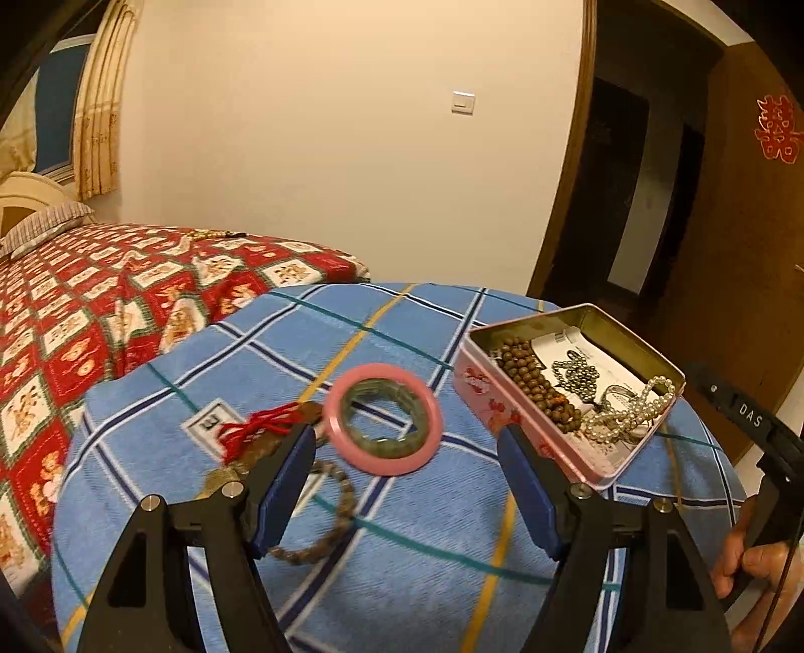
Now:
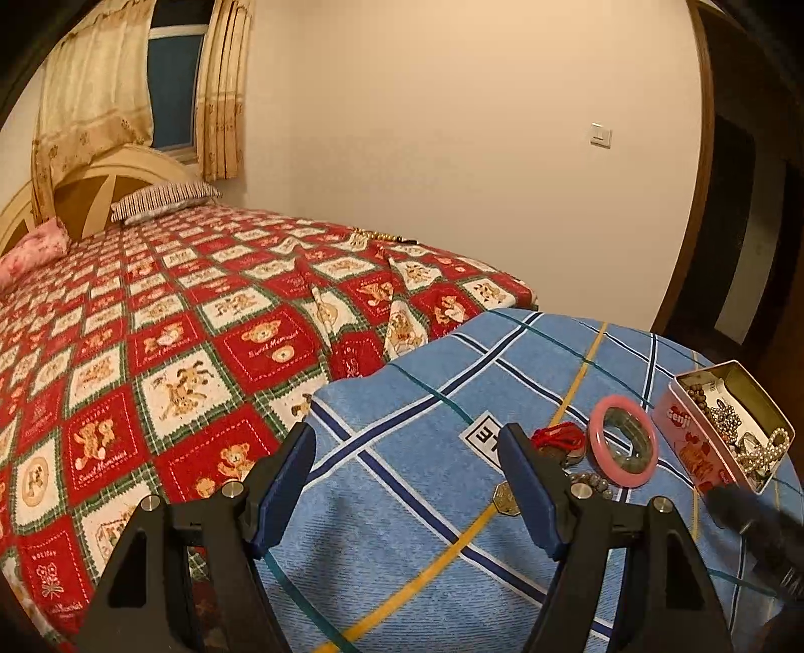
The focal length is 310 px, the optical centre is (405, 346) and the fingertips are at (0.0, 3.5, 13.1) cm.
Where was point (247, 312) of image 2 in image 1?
[70, 334]
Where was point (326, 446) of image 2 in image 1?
[79, 444]
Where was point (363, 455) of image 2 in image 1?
[98, 449]
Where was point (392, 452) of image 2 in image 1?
[116, 444]
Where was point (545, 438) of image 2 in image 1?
[258, 422]
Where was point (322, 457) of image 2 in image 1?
[76, 454]
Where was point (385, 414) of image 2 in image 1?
[118, 411]
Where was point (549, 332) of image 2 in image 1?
[327, 304]
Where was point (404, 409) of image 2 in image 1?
[135, 404]
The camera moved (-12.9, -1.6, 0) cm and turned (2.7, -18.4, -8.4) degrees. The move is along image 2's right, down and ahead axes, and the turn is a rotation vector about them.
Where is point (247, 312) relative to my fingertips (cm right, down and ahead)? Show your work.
In image 1: (70, 334)
Lens distortion: too large to triangulate
Depth by eye ≈ 30.4 cm
Right of the camera ≈ -17.1 cm
Down from the camera ≈ -3.7 cm
Offset = (right, down, depth) − fingertips = (-17.1, -3.7, 30.4) − (0.0, 3.5, 13.1) = (-17.1, -7.2, 17.3) cm
Between the fingers? no
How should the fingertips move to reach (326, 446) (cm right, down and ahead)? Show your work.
In image 1: (79, 444)
Lens distortion: too large to triangulate
Depth by eye ≈ 16.5 cm
Right of the camera ≈ -4.5 cm
Down from the camera ≈ 5.7 cm
Offset = (right, down, depth) − fingertips = (-4.5, 5.7, 16.5) − (0.0, 3.5, 13.1) = (-4.5, 2.2, 3.4) cm
Between the fingers? no
